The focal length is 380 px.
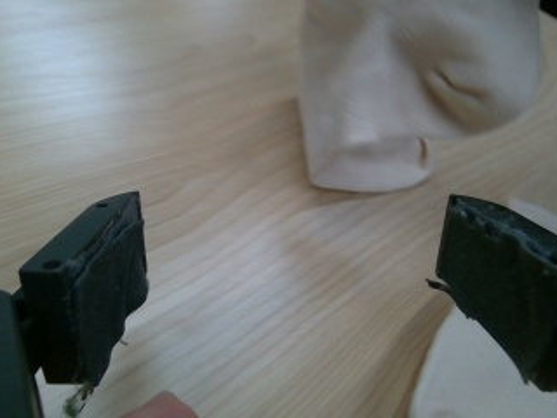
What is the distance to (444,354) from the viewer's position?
144 millimetres

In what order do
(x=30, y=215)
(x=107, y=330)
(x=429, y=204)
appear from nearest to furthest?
(x=107, y=330) → (x=30, y=215) → (x=429, y=204)

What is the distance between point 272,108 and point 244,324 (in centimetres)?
12.3

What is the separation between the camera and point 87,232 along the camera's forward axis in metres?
0.072

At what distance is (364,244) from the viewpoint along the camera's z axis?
16.7 centimetres

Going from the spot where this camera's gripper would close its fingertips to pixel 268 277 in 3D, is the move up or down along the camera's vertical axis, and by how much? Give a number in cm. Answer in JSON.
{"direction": "down", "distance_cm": 1.9}

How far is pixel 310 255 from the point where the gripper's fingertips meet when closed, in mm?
45

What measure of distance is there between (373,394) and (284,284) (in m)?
0.047

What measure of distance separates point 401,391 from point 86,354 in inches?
4.20

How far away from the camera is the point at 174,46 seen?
0.222m

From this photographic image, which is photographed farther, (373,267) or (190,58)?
(190,58)

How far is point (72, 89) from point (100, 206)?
0.123m

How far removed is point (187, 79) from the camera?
0.206 meters

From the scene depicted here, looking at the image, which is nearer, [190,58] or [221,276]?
[221,276]

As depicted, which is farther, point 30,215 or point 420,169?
point 420,169

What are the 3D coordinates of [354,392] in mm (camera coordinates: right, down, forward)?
(25, 61, 127)

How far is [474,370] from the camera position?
0.471ft

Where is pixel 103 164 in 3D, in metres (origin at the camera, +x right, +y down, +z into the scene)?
(-0.074, -0.019, 0.156)

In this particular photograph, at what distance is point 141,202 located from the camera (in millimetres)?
150

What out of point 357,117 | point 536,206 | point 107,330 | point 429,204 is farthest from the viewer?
point 536,206

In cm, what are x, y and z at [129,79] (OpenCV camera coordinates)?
(-7.8, -6.8, 19.4)

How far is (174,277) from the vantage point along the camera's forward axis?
0.134 meters

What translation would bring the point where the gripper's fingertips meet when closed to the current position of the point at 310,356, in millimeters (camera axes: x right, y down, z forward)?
(9, 43, 16)

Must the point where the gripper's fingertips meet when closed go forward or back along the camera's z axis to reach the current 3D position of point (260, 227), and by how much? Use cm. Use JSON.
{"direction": "forward", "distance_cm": 4.4}

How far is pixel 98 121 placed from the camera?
0.558 ft

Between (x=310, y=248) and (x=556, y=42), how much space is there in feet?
1.285

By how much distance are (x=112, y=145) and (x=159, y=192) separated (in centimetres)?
3.4
